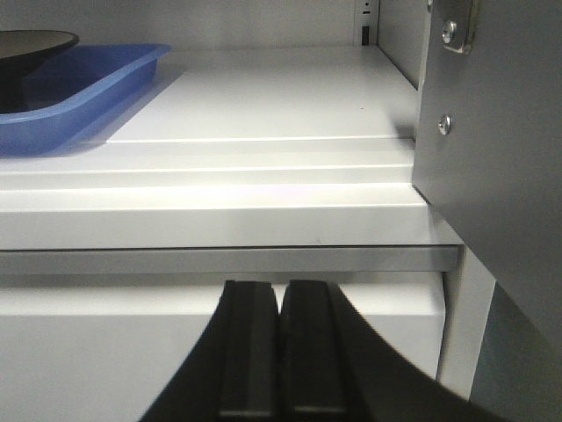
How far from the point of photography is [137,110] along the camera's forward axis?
14.80 inches

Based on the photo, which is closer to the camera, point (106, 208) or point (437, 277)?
point (106, 208)

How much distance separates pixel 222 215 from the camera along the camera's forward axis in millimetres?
227

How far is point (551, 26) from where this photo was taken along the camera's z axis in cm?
13.4

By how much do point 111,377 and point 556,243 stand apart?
10.46 inches

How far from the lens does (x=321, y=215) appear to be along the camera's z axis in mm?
227

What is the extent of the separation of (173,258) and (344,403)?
0.611ft

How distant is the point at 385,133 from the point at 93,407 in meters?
0.28

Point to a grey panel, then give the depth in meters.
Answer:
[500,141], 0.162 meters

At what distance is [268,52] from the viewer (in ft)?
1.99

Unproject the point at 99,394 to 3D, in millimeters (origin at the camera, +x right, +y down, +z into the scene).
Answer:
(-120, 132, 291)

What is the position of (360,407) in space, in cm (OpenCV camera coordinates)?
(1.2, 3.2, 6.6)

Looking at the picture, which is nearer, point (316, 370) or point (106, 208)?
point (316, 370)

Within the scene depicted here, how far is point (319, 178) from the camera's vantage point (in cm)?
25.0

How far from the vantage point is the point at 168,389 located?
0.234 feet

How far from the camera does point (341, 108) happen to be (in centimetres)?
36.5

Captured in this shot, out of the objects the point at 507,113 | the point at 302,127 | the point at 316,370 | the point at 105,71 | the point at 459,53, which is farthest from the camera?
the point at 105,71

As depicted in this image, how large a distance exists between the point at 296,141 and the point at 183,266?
11.5cm
